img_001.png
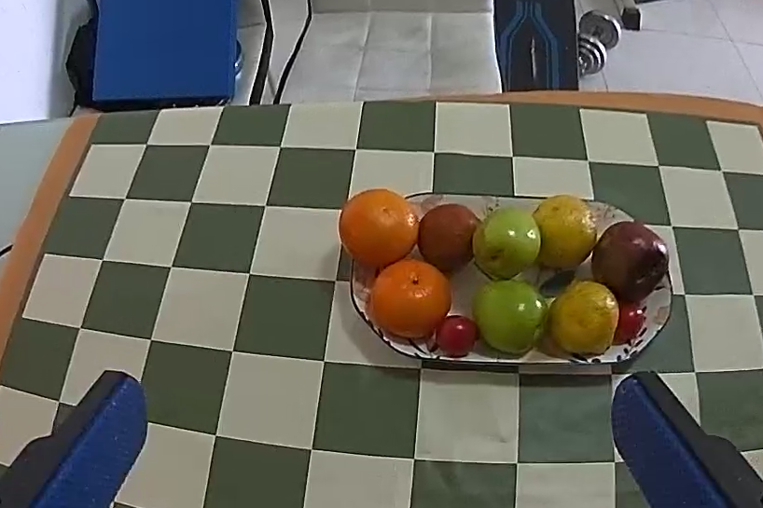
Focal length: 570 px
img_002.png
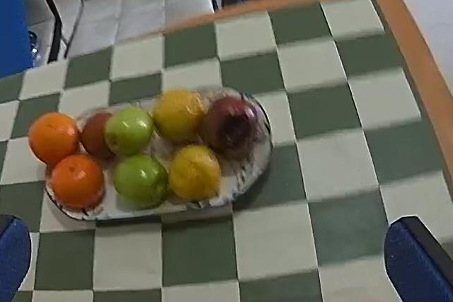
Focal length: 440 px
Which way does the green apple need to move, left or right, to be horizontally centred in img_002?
right
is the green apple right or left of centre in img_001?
right
